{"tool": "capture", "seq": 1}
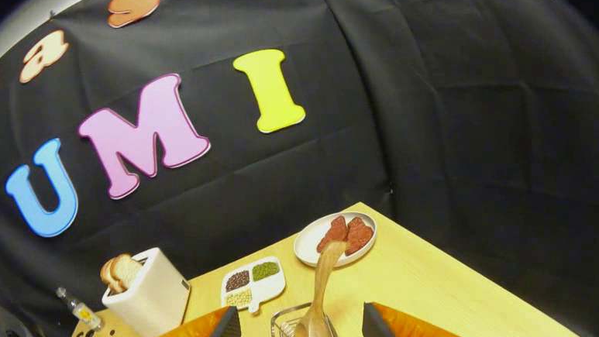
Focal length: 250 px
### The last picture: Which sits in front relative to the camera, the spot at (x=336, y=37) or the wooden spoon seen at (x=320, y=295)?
the wooden spoon seen at (x=320, y=295)

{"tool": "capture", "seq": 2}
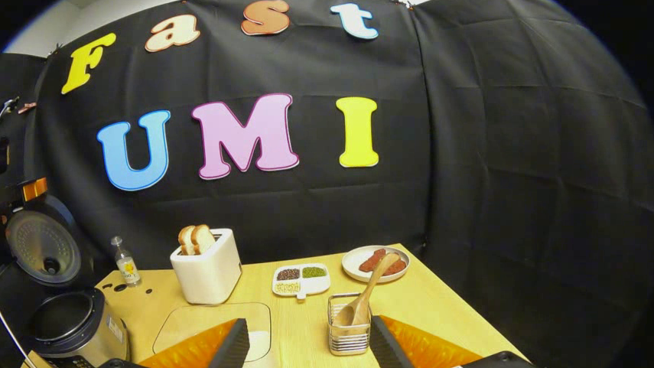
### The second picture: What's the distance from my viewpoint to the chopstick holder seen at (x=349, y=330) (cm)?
approx. 33.3cm

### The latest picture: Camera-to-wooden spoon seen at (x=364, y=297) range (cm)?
approx. 37.1cm

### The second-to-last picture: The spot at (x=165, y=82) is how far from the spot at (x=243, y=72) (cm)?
approx. 24.6cm

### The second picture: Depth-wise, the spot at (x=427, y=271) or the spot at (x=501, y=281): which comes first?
the spot at (x=427, y=271)

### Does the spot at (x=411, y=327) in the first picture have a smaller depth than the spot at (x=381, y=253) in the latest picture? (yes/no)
yes

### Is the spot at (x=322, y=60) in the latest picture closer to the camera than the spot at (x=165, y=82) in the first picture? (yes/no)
no

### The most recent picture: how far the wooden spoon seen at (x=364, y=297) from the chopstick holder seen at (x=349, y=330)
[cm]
approx. 6.9cm

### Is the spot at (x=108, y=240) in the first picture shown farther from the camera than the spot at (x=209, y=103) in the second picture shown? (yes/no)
no

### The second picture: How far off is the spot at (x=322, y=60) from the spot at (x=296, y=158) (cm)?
approx. 47.1cm

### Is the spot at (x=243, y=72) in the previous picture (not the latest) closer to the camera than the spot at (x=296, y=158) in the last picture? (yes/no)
yes

